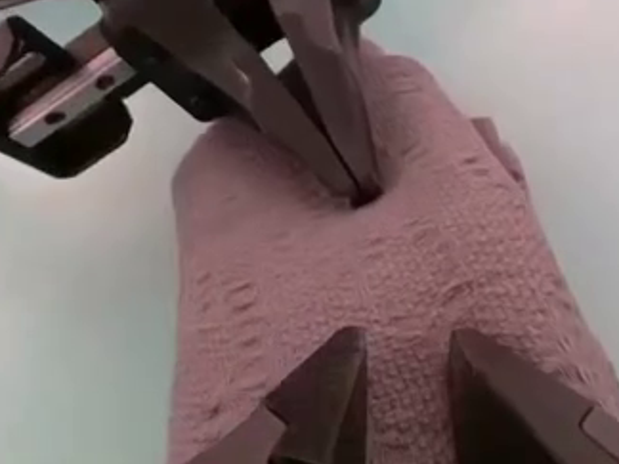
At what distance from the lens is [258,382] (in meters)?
0.130

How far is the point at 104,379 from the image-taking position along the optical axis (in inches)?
7.76

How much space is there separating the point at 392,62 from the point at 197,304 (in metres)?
0.101

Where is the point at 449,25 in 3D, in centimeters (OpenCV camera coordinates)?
(7.7, -11.3, 33.7)

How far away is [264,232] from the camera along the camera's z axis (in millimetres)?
170

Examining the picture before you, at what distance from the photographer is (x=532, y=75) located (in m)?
0.271

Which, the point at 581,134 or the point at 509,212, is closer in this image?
the point at 509,212

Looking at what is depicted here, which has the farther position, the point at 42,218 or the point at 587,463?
the point at 42,218

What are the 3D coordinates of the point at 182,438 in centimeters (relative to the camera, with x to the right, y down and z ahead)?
(-2.6, 4.2, 12.6)

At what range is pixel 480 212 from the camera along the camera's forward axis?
0.145 meters

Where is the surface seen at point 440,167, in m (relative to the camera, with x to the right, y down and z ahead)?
(0.035, -0.017, 0.163)

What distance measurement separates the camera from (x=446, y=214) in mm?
148

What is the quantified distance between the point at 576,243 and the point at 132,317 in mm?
149

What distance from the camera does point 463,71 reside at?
29.3 centimetres

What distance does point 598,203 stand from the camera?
19.6 centimetres

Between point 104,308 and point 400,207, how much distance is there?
0.403 ft

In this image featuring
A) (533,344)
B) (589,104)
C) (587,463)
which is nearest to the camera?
(587,463)

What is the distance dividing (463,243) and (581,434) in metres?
0.076

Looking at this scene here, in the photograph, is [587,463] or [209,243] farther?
[209,243]

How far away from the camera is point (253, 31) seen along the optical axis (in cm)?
19.2

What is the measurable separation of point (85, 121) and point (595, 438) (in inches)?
7.60

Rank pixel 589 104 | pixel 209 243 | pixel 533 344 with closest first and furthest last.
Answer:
1. pixel 533 344
2. pixel 209 243
3. pixel 589 104
